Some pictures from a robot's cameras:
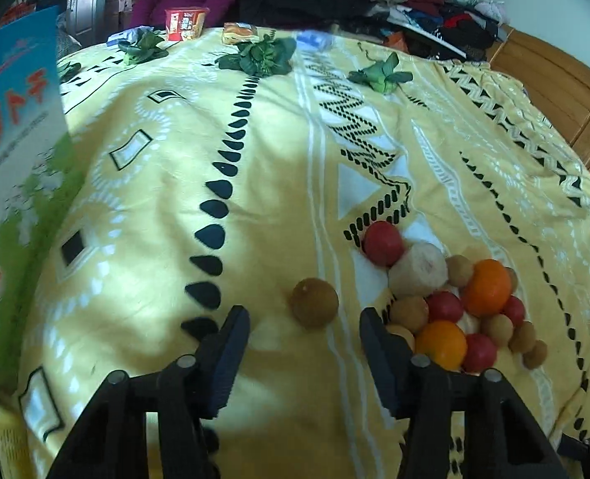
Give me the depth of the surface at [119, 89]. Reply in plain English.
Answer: That's 231 millimeters.
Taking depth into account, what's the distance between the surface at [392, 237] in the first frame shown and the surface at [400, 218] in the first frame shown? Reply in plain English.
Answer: Best guess: 26 millimeters.
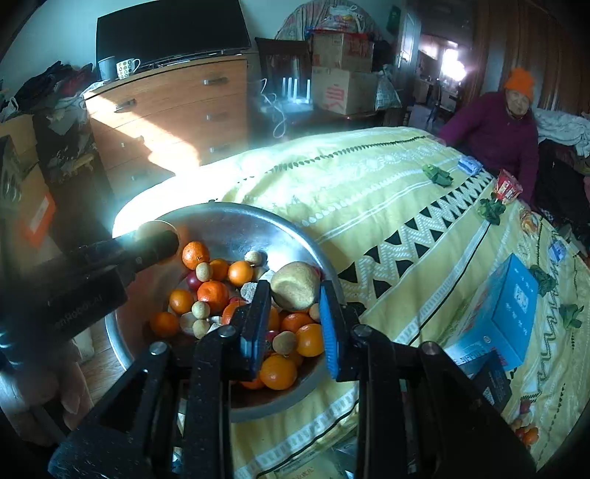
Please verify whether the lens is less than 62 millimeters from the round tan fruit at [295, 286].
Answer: no
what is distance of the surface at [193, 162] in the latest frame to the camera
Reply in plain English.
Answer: About 1027 millimeters.
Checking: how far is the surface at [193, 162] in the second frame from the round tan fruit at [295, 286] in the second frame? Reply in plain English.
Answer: That's roughly 1107 millimeters.
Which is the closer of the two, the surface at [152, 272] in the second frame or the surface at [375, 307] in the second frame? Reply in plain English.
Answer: It's the surface at [152, 272] in the second frame.
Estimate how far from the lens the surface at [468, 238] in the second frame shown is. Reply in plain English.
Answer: Looks like 437 millimeters.
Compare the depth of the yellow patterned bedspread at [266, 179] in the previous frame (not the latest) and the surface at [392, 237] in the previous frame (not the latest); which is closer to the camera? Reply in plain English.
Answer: Looks like the surface at [392, 237] in the previous frame (not the latest).
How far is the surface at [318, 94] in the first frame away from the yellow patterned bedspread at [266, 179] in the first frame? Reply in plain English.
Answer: About 225 millimeters, straight-line.
